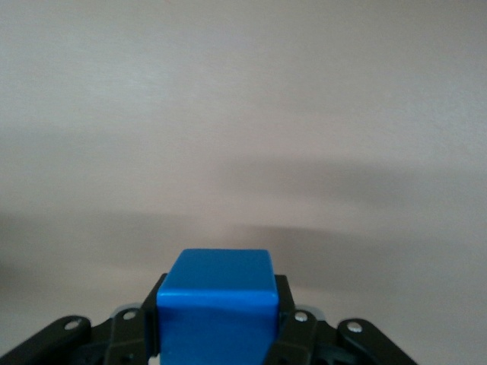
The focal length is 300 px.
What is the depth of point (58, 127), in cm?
25.4
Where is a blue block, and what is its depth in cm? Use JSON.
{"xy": [217, 315], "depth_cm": 12.0}
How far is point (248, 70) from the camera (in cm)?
23.8
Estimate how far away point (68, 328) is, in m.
0.105
